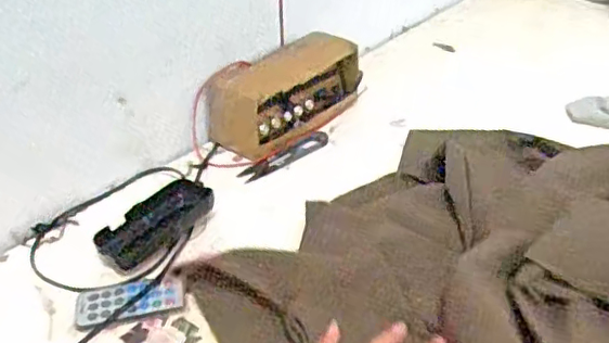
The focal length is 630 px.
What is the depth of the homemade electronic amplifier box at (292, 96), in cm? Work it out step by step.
Opposite edges: (207, 130), (358, 54)
True size across the line of sight ≈ 19.0 cm
Apparent size = √((358 - 207)² + (130 - 54)²) = 169 px
Distance from the camera = focal length × true size / apparent size = 630 × 19.0 / 169 = 70.8 cm
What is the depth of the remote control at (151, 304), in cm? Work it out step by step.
Opposite edges: (74, 313), (184, 289)
True size across the line of sight ≈ 8.8 cm
Apparent size = √((184 - 74)² + (313 - 289)²) = 113 px
Distance from the camera = focal length × true size / apparent size = 630 × 8.8 / 113 = 49.1 cm
